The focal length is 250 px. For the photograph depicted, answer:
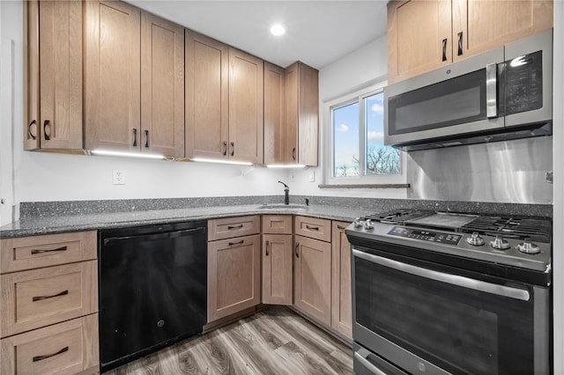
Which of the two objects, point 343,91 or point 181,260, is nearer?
point 181,260

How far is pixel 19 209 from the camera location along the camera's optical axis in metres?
1.67

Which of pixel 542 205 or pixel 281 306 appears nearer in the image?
pixel 542 205

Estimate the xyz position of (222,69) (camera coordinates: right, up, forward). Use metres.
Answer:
(-0.56, 1.11, 2.34)

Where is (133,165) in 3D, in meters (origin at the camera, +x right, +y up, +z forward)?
(-1.27, 0.19, 2.13)

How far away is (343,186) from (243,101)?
4.31 ft

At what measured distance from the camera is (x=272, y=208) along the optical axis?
2717mm

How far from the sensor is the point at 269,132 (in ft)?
8.89

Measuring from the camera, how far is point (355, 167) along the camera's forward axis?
2557 mm

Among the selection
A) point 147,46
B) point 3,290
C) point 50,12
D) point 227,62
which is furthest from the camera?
point 227,62

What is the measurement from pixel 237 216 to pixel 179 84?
121 centimetres

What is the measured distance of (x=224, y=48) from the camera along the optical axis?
7.71 feet

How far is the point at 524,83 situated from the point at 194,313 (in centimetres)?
240

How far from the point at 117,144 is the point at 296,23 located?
168 centimetres

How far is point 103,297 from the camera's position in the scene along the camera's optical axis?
1.50m

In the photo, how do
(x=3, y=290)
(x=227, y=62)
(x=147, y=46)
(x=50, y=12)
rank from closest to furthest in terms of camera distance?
(x=3, y=290) < (x=50, y=12) < (x=147, y=46) < (x=227, y=62)

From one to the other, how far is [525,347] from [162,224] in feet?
6.27

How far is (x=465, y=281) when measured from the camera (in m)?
1.02

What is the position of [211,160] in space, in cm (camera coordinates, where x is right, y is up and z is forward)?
(-66, 25, 235)

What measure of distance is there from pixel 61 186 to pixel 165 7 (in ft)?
5.04

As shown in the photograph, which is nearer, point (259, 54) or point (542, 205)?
point (542, 205)

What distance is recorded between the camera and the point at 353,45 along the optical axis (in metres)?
2.33

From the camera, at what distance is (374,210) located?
2174 millimetres
